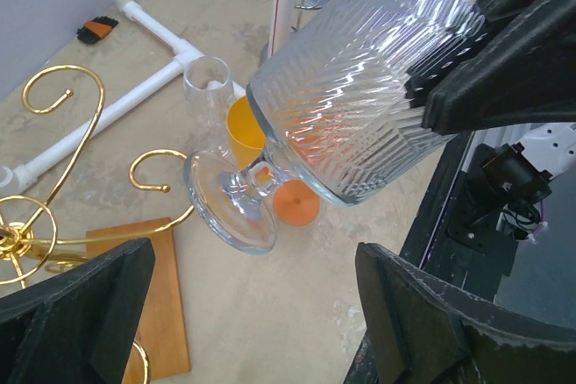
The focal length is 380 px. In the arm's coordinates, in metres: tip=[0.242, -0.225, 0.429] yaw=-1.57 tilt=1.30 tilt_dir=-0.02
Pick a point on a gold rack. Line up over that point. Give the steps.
Gold rack: pixel (10, 240)
Where the gripper would land: (243, 332)
Offset right in the picture ~ -0.147 m
Offset up in the picture ~ 0.025 m
Picture right, in the arm's axes = (cos(yaw), sin(yaw)) = (cos(-1.57), sin(-1.57)) = (0.001, -1.000)
Picture up, in the arm's axes = (-sin(yaw), cos(yaw)) = (1.000, 0.001)
Move = offset right * picture right + offset up * picture up = -0.147 * (0.001, -1.000) + 0.025 * (1.000, 0.001) = (0.025, 0.147) m
Target = tip + move = (0.242, -0.225) + (0.025, 0.147) = (0.267, -0.078) m
Length of the move = sqrt(0.025**2 + 0.147**2) = 0.149 m
Lined up before moving (within 0.02 m)? 0.149 >= 0.02, so no
